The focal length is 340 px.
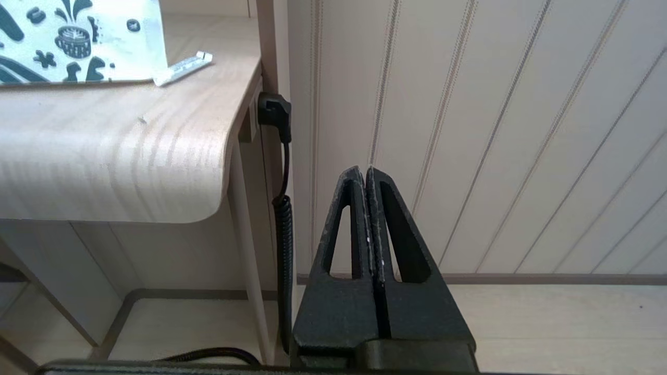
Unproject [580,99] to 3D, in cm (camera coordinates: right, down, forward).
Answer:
(42.3, -15.2, 57.0)

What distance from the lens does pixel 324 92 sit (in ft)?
1.840

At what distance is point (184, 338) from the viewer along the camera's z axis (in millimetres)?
848

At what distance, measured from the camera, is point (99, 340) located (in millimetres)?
829

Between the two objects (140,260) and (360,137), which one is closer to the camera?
(360,137)

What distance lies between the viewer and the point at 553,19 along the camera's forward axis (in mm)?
485

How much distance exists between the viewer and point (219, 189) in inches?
10.27

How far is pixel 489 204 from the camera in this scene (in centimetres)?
74.1

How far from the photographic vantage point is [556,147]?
25.06 inches

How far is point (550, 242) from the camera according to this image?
2.730ft

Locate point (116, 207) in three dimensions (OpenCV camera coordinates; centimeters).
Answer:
(-16.9, 1.5, 26.1)

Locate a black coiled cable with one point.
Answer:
(284, 219)

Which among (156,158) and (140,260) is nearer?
(156,158)

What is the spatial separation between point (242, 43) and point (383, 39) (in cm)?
21.3

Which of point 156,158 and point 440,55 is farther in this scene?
point 440,55

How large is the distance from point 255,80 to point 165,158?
0.149 m

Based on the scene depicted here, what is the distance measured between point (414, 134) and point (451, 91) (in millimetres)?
98

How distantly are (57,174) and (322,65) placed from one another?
1.288ft
